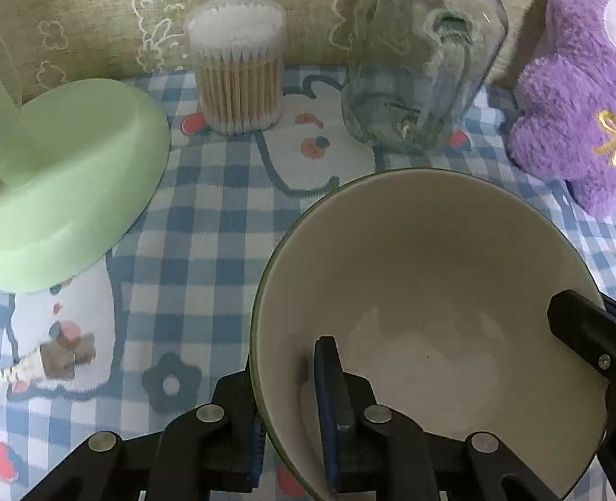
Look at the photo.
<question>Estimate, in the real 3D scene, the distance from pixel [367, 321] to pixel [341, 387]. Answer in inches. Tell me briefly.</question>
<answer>Just about 2.2 inches.</answer>
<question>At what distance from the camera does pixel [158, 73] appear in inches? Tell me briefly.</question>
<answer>Depth: 9.3 inches.</answer>
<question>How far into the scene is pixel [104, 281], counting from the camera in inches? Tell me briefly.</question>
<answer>The depth is 6.4 inches.</answer>
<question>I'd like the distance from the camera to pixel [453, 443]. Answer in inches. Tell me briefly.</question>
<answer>Close to 2.8 inches.</answer>
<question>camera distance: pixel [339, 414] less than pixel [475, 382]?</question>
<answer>Yes</answer>
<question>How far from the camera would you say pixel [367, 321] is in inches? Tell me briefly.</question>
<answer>Maybe 5.6 inches.</answer>
